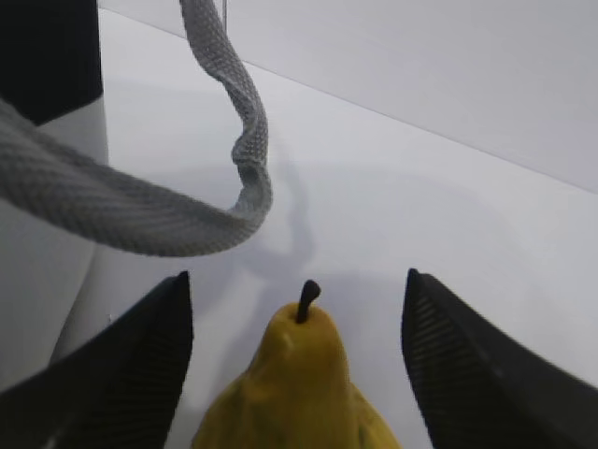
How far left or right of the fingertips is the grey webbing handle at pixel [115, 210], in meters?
left: 0.035 m
